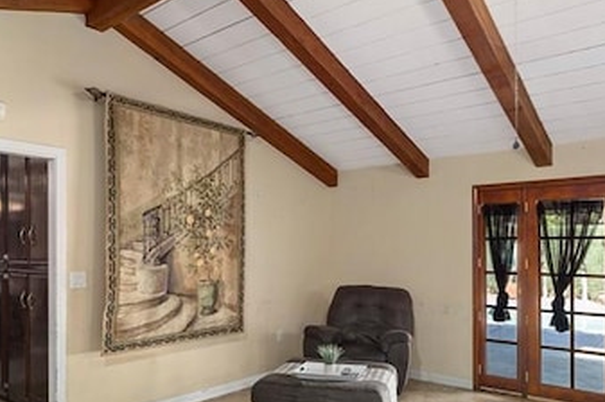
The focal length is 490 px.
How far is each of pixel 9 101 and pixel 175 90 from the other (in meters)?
1.39

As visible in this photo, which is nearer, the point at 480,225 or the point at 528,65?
the point at 528,65

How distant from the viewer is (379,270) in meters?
5.65

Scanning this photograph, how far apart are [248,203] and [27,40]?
2364 mm

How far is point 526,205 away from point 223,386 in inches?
135

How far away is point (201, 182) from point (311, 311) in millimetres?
2215

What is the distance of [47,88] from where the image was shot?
3678mm

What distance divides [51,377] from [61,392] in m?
0.15

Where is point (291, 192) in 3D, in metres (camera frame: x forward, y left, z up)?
(5.65, 0.12, 0.07)

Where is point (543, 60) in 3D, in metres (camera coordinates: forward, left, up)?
(3.65, -1.72, 0.99)

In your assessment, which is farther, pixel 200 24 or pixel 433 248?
pixel 433 248

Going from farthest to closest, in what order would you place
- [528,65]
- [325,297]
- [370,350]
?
[325,297] → [370,350] → [528,65]

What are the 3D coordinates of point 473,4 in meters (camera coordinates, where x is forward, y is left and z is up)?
(3.14, -1.04, 1.18)

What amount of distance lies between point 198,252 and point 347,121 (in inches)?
75.7

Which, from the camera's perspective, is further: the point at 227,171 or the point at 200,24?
the point at 227,171

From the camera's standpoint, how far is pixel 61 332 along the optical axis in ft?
11.8

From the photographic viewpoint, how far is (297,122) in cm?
516

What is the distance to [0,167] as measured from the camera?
14.6 feet

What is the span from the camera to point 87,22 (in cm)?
391

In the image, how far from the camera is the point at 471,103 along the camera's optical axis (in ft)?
14.0

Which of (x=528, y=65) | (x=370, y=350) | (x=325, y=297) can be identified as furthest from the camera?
(x=325, y=297)

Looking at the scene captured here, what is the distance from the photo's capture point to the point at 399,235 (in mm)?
5527

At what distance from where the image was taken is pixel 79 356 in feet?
12.0
